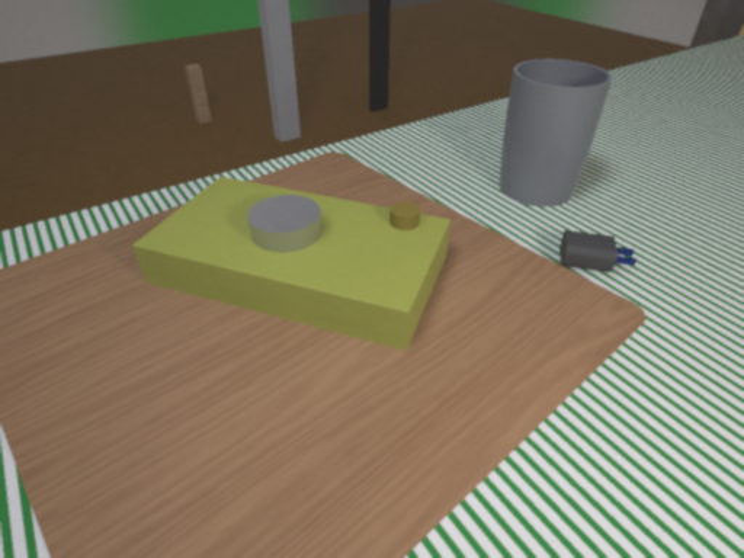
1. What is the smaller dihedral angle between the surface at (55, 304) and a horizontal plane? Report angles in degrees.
0
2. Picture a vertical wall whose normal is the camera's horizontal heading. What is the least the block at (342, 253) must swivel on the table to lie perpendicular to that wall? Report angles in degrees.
70
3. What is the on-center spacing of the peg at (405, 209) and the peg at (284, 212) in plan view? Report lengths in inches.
3.6
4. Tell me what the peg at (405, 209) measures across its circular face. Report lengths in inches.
0.9
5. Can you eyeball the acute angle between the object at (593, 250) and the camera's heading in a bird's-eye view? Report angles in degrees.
76
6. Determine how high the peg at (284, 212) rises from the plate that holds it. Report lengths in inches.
0.7
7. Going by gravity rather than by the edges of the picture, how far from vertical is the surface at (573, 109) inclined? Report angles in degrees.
1
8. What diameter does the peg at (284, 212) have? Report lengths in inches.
2.1
